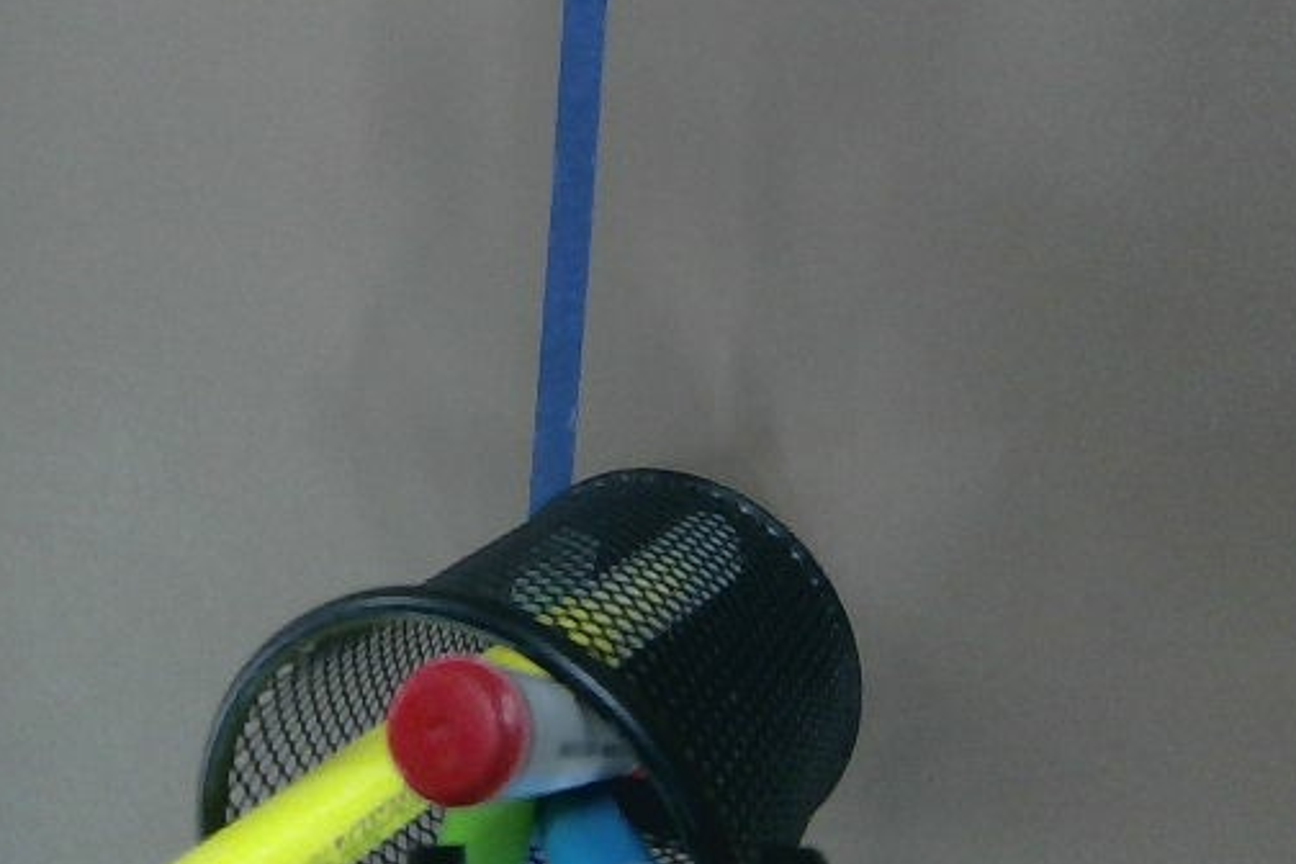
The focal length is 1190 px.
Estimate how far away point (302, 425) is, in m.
0.296
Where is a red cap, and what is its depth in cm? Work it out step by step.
Pixel: (461, 723)
Endpoints: (407, 782), (511, 679)
Size in the image = √((511 - 407)² + (782 - 679)²) = 146 px
True size ≈ 1.7 cm
Distance from the camera = focal length × true size / size in the image = 1190 × 1.7 / 146 = 13.9 cm
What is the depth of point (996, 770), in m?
0.227
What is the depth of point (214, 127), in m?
0.302
